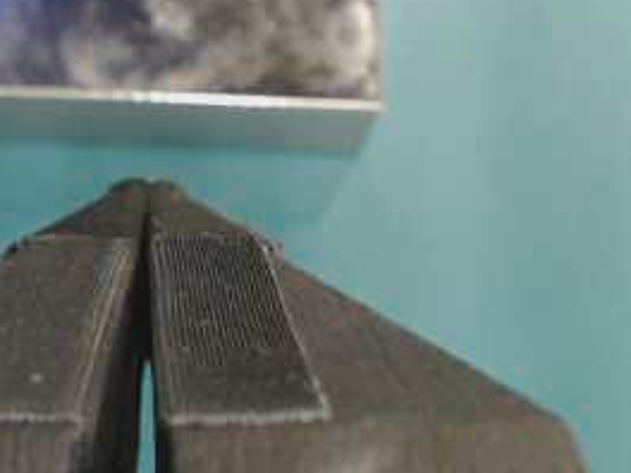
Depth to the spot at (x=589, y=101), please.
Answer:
Roughly 0.307 m
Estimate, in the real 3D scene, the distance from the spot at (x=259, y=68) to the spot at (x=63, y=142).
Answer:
Roughly 0.042 m
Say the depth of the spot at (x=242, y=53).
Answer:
Roughly 0.281 m
